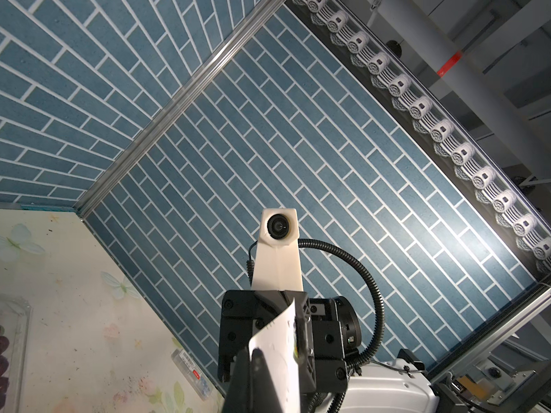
Give me the direct distance from the surface at (408, 383) to the surface at (46, 71).

74.5 cm.

What's the distance to the surface at (46, 71) from the camera position?

37.4 cm.

Which object has the greater depth, the surface at (177, 376) or the surface at (487, 260)?

The surface at (487, 260).

What is the depth value of the surface at (92, 84)?

45.5 cm.

In this picture, how far from the camera is the surface at (383, 364)?

35.6 cm.

Depth to the surface at (22, 164), please.

43.8 cm.

Camera distance of the surface at (408, 383)?

33.8 cm.

Give the 3D distance separating the surface at (177, 376) and the surface at (383, 364).

45.8 cm.

